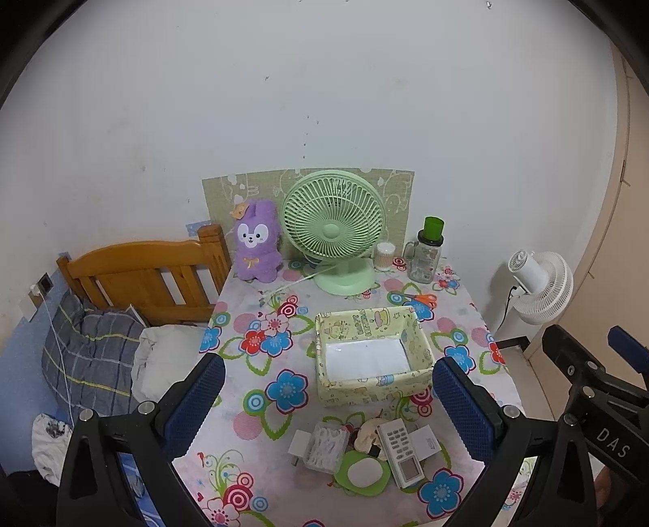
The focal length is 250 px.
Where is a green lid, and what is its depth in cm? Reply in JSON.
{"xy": [433, 228], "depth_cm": 58.4}
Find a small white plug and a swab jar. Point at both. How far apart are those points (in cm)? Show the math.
Small white plug: pixel (299, 444), depth ~ 33.4 cm
Swab jar: pixel (384, 256), depth ~ 70.0 cm
Gap in the image plane ~ 39.1 cm
Depth gap = 70.0 - 33.4 = 36.6 cm
Distance = sqrt(gap in the image plane**2 + depth gap**2) = sqrt(39.1**2 + 36.6**2) = 53.6 cm
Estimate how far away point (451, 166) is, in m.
0.60
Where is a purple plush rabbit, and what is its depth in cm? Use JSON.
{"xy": [258, 243], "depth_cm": 64.0}
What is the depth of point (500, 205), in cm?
67.5
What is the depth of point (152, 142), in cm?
49.6
